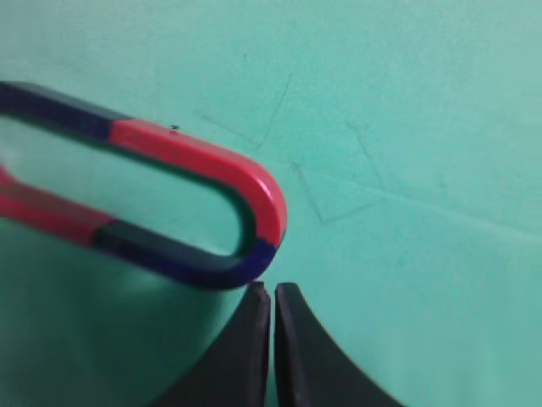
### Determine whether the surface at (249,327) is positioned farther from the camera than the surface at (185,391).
Yes.

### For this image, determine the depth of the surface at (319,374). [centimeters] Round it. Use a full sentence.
From the lens, the surface at (319,374) is about 7 cm away.

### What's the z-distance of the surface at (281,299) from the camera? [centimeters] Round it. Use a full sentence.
The depth of the surface at (281,299) is 10 cm.

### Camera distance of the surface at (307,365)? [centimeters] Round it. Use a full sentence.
Seen from the camera, the surface at (307,365) lies at a depth of 7 cm.

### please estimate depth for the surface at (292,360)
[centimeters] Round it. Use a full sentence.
The estimated depth of the surface at (292,360) from the camera is 8 cm.

